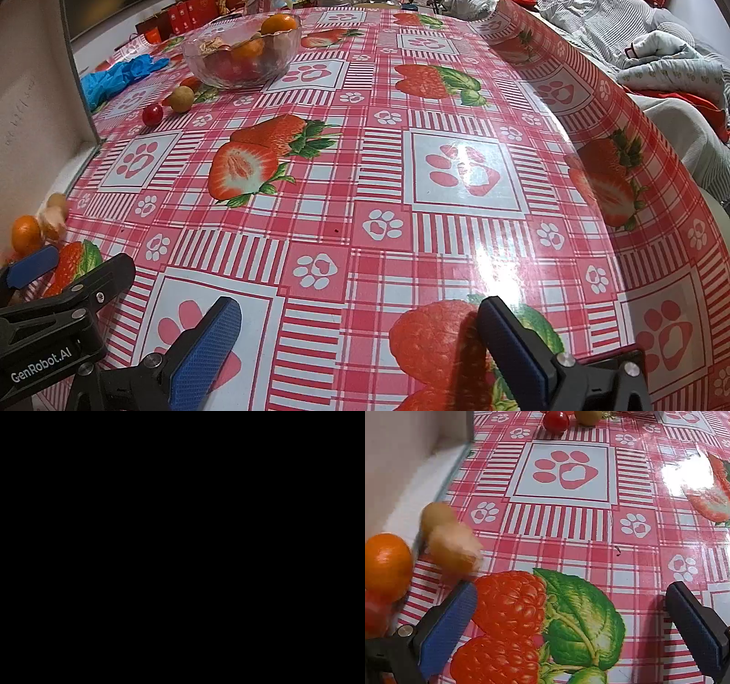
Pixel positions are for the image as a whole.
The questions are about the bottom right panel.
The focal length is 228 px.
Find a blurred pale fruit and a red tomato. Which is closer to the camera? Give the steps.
Blurred pale fruit: pixel (453, 548), depth ≈ 10.0 cm
Red tomato: pixel (556, 421), depth ≈ 18.5 cm
Depths: 10.0 < 18.5
Answer: blurred pale fruit
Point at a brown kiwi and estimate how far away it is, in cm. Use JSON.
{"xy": [588, 412], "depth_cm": 19.2}
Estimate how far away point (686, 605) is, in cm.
8.5
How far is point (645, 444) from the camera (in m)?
0.191
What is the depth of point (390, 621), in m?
0.096
